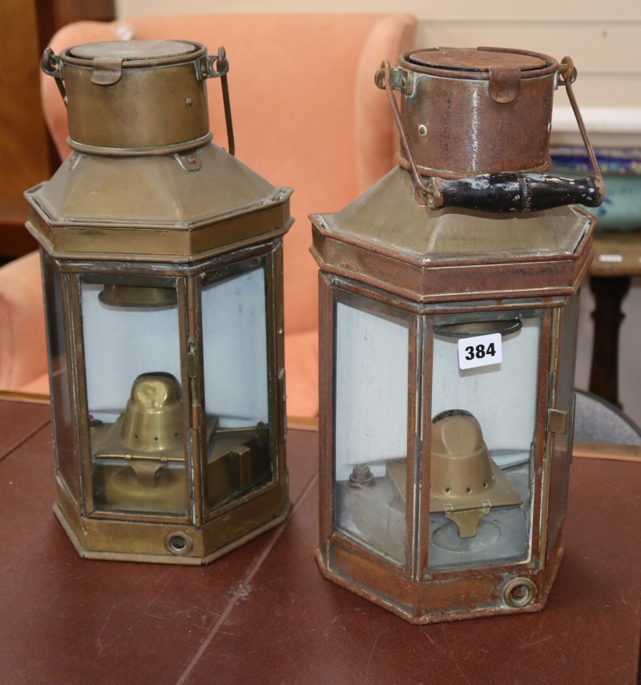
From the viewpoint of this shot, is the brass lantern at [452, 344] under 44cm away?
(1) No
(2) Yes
(1) No
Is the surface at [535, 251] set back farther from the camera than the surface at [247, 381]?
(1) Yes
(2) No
(2) No
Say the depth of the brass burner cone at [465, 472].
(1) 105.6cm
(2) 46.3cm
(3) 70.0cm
(1) 105.6cm
